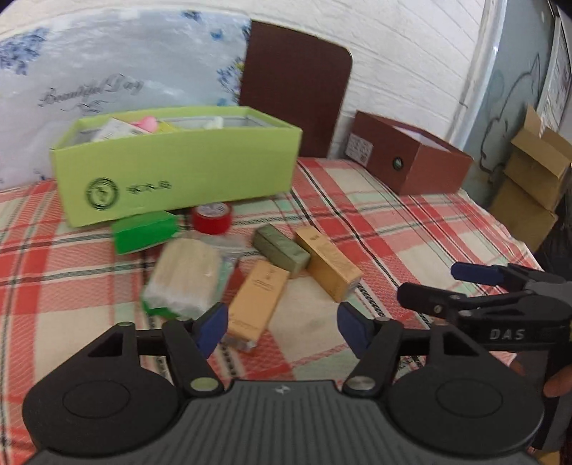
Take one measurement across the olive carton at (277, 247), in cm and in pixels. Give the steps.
Actual size ≈ 6.3 cm
Edge pixels: (255, 231), (305, 268)
Size in pixels = √((305 − 255)² + (268 − 231)²) = 62 px
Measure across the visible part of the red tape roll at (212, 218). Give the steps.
Actual size ≈ 4.5 cm
Edge pixels: (191, 219), (232, 219)
Size in pixels = 232 − 191 = 41 px
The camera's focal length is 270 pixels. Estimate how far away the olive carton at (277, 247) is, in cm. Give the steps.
Distance from the camera = focal length × actual size ÷ size in pixels = 270 × 6.3 ÷ 62 = 27.4 cm
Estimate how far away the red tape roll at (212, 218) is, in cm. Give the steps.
Distance from the camera = focal length × actual size ÷ size in pixels = 270 × 4.5 ÷ 41 = 29.6 cm
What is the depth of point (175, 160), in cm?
24.1
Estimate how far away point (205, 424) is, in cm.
4.6
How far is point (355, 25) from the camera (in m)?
0.377
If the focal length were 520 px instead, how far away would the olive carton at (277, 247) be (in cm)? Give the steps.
Distance from the camera = focal length × actual size ÷ size in pixels = 520 × 6.3 ÷ 62 = 52.8 cm
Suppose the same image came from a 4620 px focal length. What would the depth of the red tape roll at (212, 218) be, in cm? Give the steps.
Distance from the camera = focal length × actual size ÷ size in pixels = 4620 × 4.5 ÷ 41 = 507.1 cm
